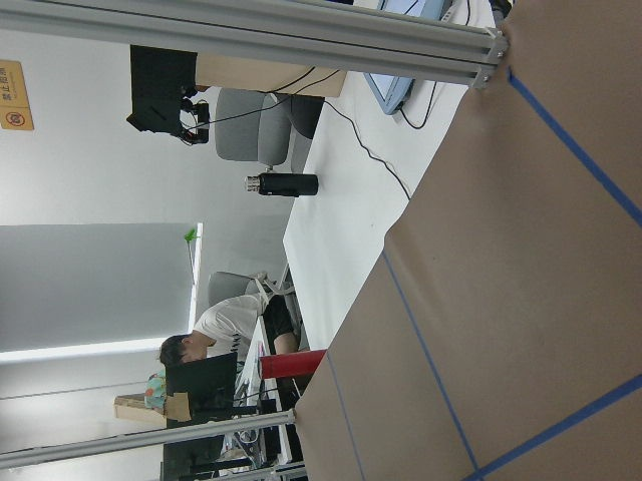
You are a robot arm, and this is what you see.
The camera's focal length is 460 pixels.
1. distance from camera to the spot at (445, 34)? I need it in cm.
52
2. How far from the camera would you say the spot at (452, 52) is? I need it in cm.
54
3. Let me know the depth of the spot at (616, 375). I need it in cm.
44
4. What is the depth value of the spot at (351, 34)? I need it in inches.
19
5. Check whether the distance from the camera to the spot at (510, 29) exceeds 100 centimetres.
no
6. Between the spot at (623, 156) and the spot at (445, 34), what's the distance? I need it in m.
0.23
